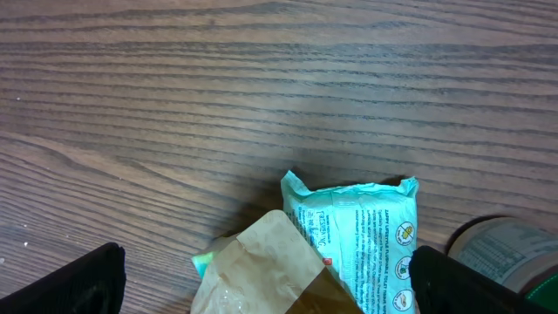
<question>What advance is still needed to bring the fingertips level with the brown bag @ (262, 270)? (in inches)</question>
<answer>1.3 in from the fingertips.</answer>
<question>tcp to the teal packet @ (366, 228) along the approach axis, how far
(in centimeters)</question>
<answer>4.7 cm more.</answer>
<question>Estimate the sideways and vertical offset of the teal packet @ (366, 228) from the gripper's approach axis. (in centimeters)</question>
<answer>Go 4.7 cm to the right and 2.4 cm down.</answer>
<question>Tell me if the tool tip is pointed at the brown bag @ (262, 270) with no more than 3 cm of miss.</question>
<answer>no</answer>
